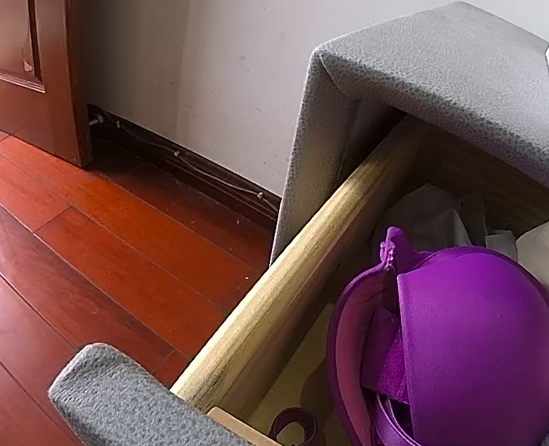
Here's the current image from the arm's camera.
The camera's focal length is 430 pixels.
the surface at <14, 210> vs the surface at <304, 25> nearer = the surface at <304, 25>
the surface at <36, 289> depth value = 785mm
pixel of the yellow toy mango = not found
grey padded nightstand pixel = <479, 57>
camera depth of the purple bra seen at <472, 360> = 152mm
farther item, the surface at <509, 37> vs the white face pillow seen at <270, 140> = not visible
